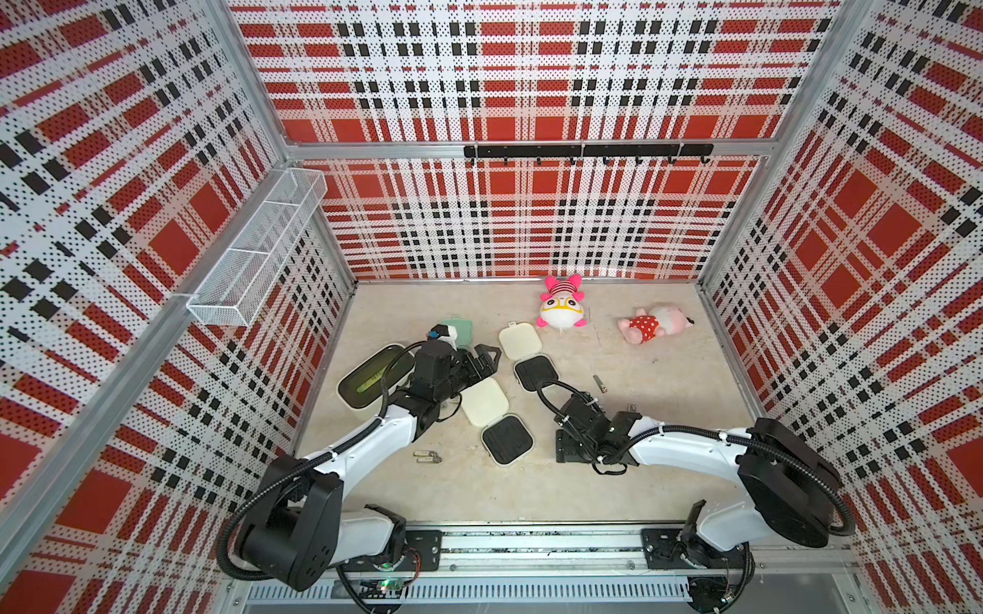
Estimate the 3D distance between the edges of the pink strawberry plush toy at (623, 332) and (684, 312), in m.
0.188
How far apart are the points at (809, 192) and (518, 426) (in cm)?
85.2
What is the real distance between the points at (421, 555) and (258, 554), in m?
0.394
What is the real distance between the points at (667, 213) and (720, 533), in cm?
82.2
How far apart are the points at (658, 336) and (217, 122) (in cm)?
110.3
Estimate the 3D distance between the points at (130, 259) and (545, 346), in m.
0.851
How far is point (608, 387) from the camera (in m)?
0.981
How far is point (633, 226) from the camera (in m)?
1.133
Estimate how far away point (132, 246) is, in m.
0.562
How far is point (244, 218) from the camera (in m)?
0.767
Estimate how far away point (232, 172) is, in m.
0.764
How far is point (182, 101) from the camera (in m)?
0.647
